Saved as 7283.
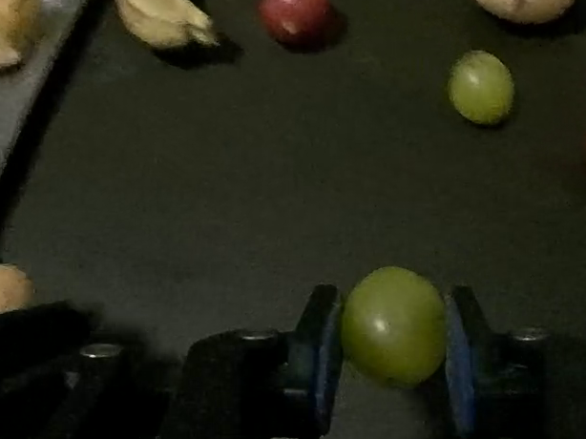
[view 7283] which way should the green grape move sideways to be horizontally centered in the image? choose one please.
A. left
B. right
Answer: A. left
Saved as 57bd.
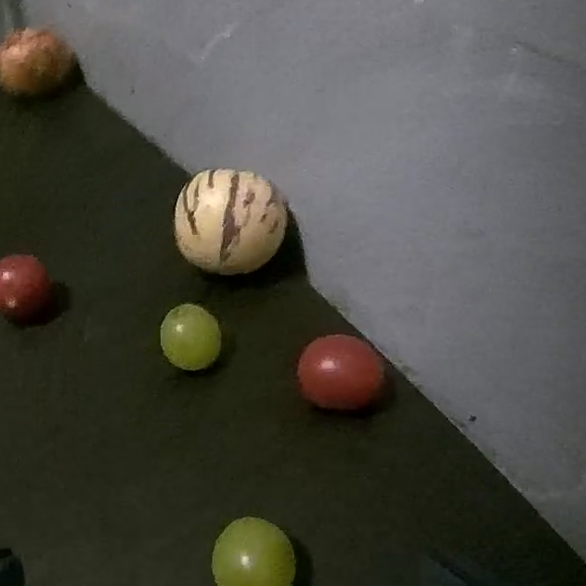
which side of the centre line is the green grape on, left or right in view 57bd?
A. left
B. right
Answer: A. left
